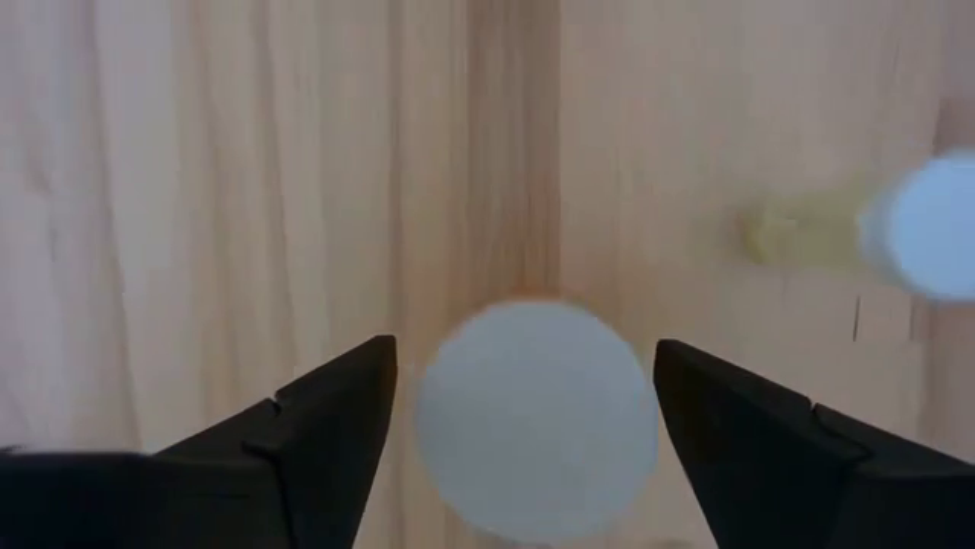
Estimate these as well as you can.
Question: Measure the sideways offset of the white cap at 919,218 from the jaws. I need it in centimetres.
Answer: right: 6.2 cm

